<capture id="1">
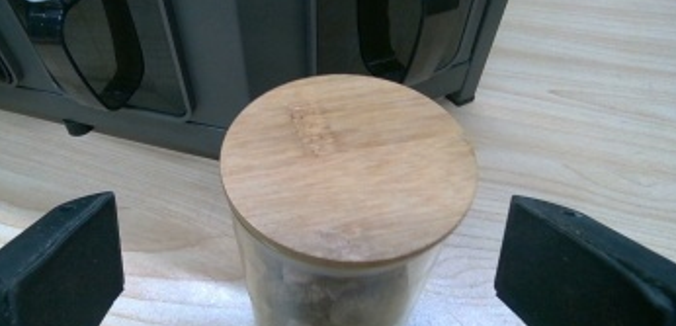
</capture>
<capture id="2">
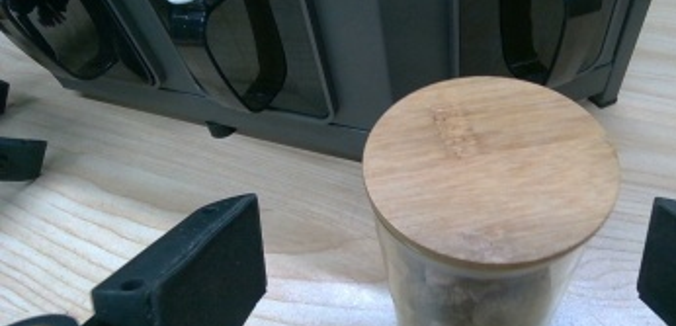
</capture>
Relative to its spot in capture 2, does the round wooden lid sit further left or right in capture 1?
left
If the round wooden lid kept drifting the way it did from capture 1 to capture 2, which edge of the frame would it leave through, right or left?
right
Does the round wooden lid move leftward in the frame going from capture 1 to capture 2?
no
